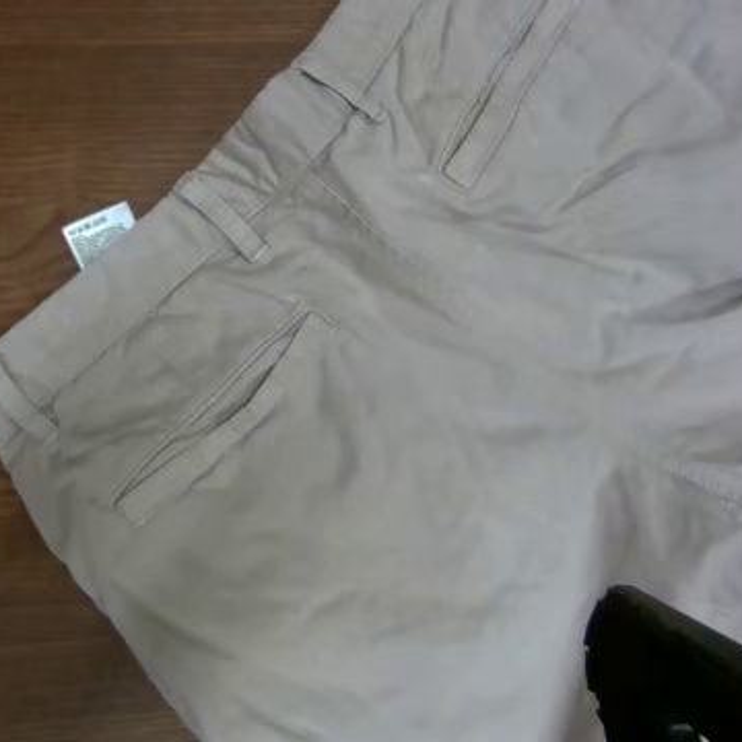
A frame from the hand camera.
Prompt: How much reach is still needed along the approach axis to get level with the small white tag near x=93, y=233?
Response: That'd be 278 mm.

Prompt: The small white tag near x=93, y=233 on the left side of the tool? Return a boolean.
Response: True

